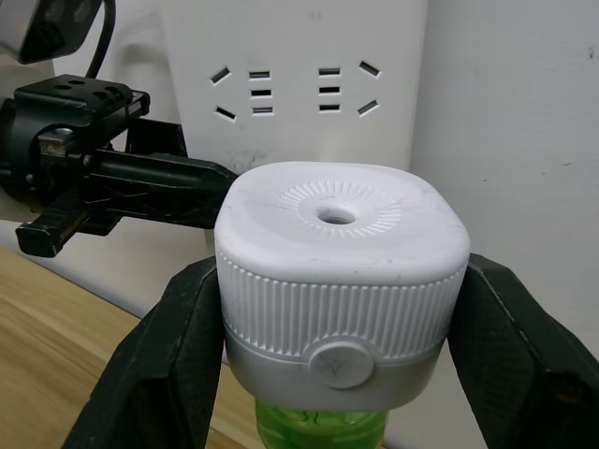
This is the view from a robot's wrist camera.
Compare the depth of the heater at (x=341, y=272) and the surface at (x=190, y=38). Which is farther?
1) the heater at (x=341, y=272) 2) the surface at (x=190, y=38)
2
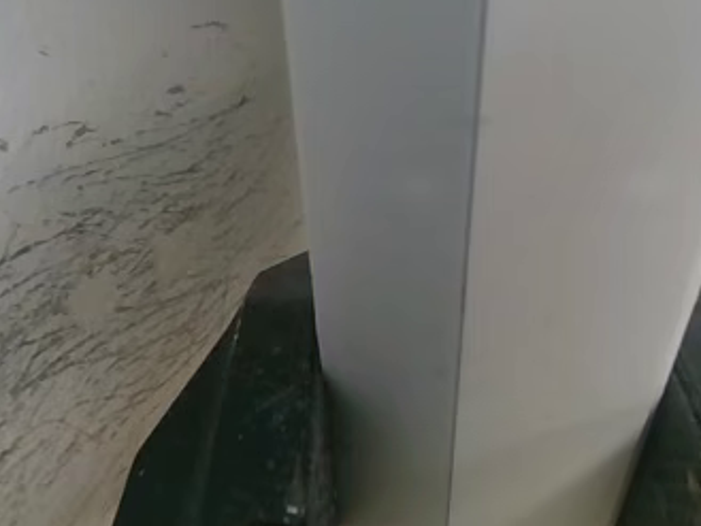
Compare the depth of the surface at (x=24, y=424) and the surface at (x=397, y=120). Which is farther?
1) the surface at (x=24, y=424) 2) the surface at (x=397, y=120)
1
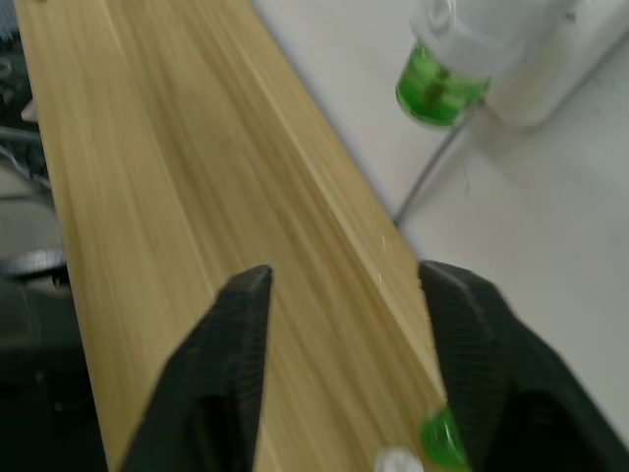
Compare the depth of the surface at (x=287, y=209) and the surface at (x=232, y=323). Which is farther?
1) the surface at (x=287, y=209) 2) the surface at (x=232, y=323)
1
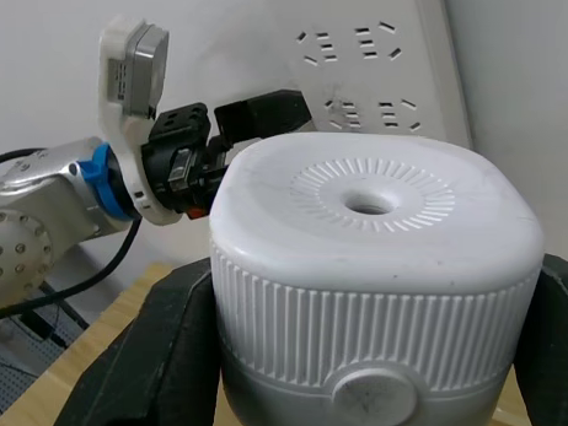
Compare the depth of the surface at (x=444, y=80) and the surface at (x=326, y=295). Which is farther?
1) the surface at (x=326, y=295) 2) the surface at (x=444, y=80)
2
